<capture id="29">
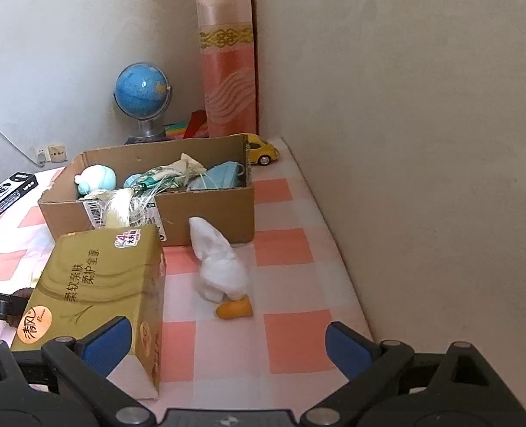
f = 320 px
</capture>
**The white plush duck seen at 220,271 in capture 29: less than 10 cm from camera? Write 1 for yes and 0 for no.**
0

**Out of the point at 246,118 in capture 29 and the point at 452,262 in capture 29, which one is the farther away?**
point at 246,118 in capture 29

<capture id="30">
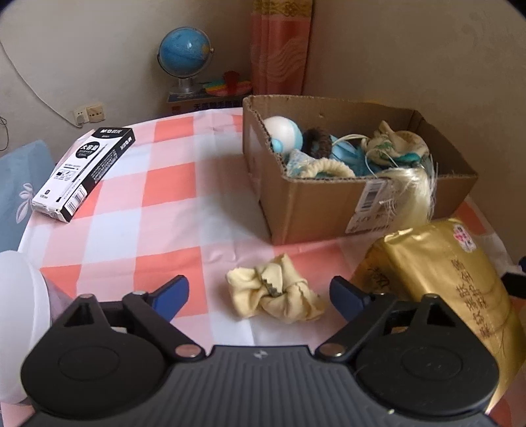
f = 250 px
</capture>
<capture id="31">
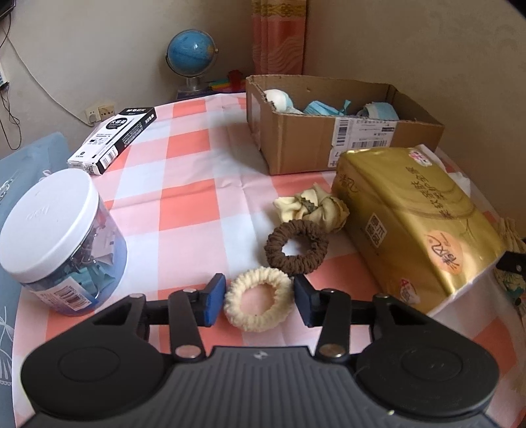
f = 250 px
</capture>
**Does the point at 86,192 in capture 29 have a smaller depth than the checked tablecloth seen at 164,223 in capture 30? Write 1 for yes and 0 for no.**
0

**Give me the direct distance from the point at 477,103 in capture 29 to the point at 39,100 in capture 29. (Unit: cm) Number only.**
152.1

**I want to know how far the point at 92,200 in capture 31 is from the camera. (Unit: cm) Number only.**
13.4

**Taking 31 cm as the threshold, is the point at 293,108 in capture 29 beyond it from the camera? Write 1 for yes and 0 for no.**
1

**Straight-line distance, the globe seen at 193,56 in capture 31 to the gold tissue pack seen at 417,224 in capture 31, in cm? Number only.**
99.5

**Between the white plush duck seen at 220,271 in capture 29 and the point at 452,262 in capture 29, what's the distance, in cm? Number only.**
16.5

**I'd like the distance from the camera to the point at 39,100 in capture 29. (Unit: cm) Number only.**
110.7

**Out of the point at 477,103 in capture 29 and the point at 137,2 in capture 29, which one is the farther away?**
point at 137,2 in capture 29

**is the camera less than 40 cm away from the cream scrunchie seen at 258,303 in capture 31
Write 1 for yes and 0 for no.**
1

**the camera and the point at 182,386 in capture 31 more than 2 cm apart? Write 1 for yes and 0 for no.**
1

